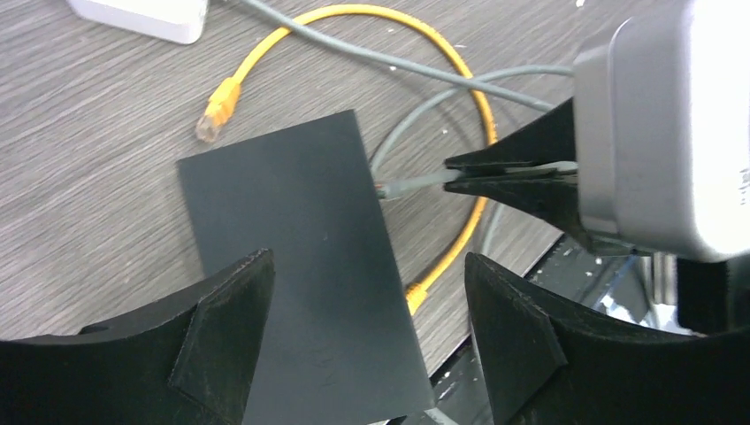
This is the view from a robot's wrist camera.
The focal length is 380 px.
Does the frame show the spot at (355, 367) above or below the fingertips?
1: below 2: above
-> 1: below
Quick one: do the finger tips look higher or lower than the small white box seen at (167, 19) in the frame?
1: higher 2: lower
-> 2: lower
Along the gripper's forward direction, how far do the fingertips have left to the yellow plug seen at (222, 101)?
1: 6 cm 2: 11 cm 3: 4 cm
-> 2: 11 cm
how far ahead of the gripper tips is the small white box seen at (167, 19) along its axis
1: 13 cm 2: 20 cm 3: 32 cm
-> 1: 13 cm
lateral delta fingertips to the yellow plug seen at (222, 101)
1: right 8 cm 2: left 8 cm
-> 2: left 8 cm
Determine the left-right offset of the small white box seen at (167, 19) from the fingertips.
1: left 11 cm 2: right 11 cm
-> 1: left 11 cm
